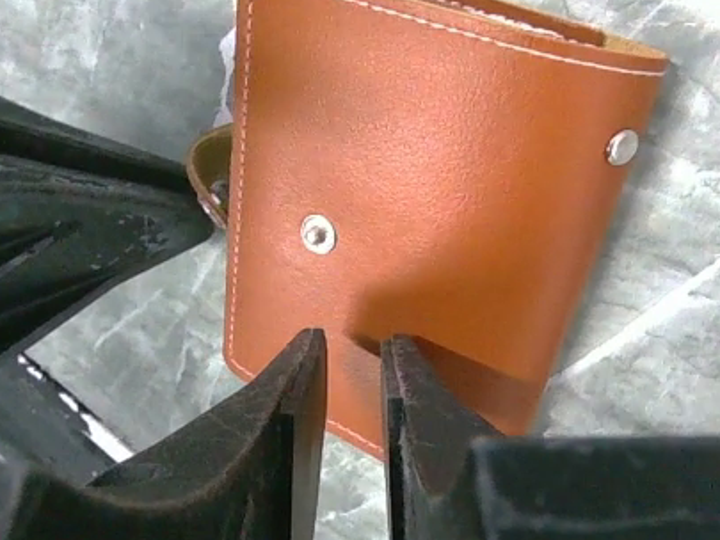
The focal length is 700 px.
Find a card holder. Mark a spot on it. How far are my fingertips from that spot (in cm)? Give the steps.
Where the fingertips would meet: pixel (366, 338), depth ≈ 14.9 cm
Card holder: pixel (436, 135), depth ≈ 13.1 cm
Ahead = object depth − fingertip depth = 13.1 − 14.9 = -1.8 cm
Right of the fingertips ≈ 1.3 cm
Down from the fingertips ≈ -4.0 cm
Straight-line distance = √(ahead² + right² + down²) = √((-1.8)² + 1.3² + (-4.0)²) = 4.6 cm
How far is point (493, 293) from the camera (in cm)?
13.8
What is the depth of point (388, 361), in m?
0.126
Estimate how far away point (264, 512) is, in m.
0.075
